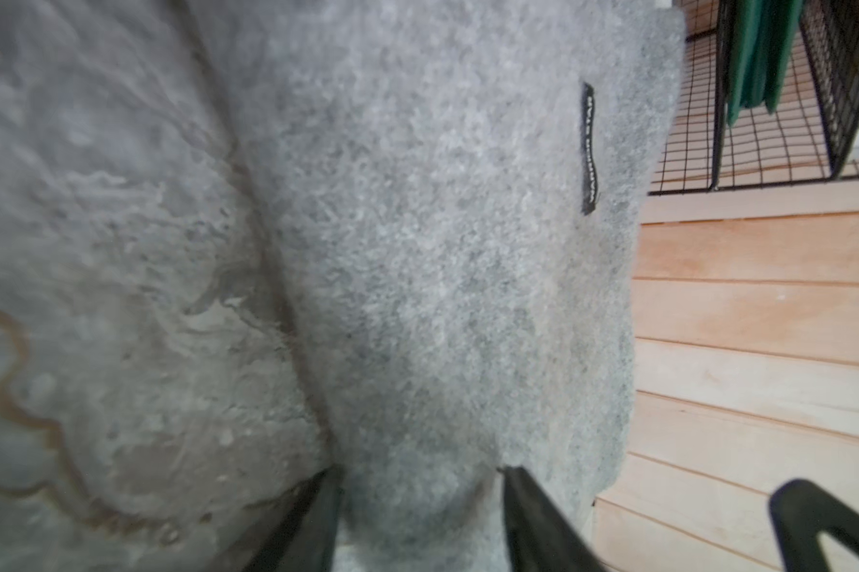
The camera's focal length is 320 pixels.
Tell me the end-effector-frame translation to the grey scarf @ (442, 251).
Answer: 0.005 m to the right, 0.061 m up, 0.012 m forward
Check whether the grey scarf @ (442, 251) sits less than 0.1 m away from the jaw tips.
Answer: yes
